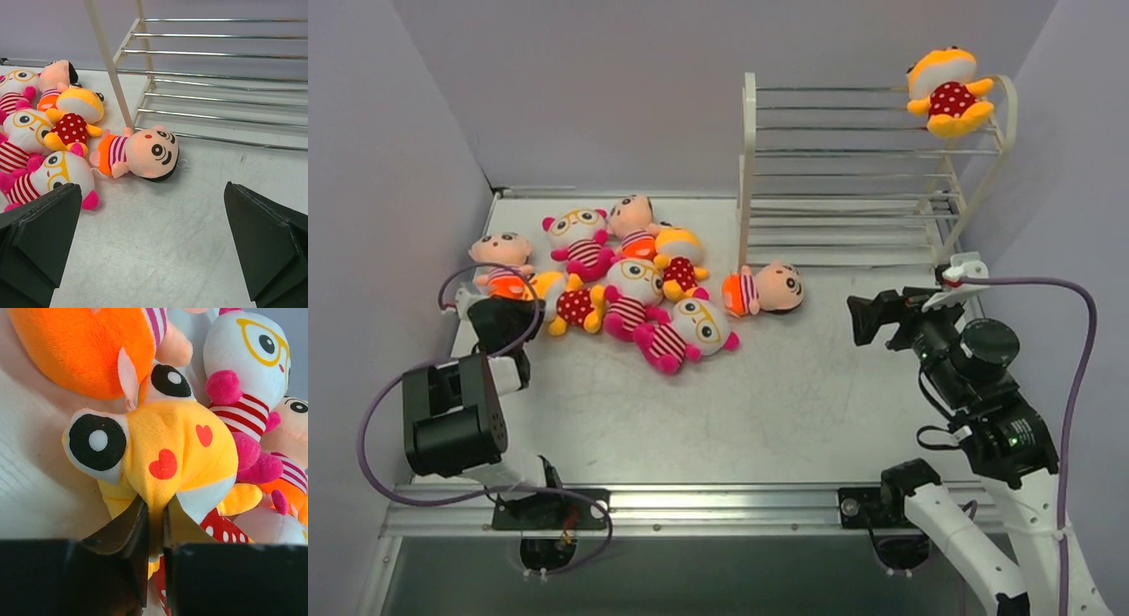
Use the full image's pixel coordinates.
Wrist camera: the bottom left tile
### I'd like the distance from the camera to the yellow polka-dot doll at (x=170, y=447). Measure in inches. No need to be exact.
5 inches

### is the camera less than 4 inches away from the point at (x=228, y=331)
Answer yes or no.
no

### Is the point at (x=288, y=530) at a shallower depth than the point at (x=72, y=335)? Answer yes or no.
no

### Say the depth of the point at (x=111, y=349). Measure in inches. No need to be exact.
5 inches

